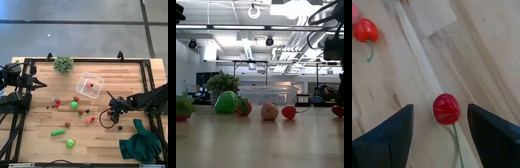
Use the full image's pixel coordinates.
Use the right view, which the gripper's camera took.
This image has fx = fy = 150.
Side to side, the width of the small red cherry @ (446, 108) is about 0.02 meters.
